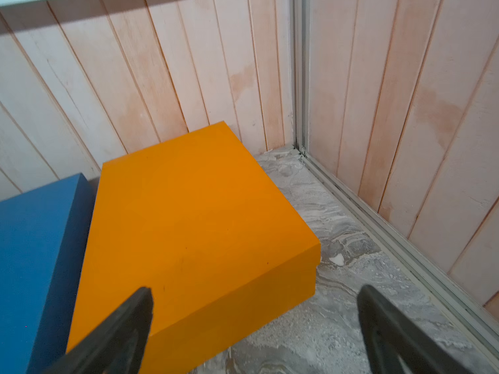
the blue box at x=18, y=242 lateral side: left
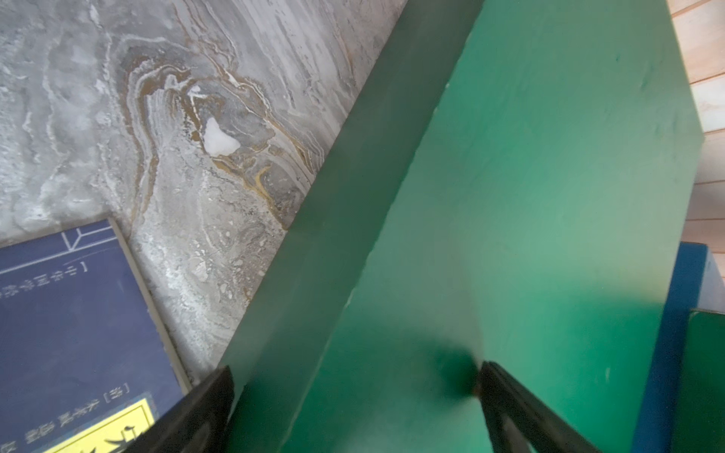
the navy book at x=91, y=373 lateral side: left
